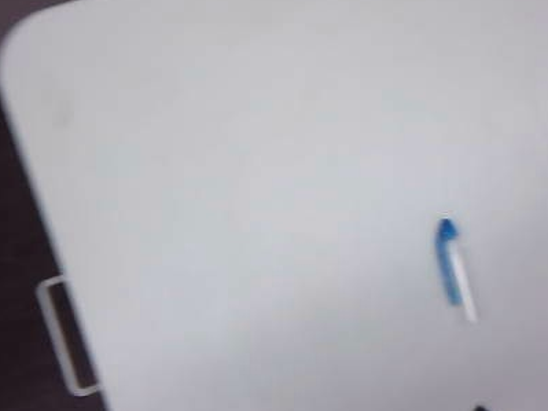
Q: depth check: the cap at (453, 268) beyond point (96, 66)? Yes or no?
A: no
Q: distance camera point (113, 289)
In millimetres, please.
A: around 426 mm
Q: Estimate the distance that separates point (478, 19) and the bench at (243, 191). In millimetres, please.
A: around 194 mm
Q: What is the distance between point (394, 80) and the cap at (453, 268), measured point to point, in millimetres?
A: around 129 mm
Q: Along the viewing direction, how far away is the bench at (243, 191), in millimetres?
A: around 421 mm
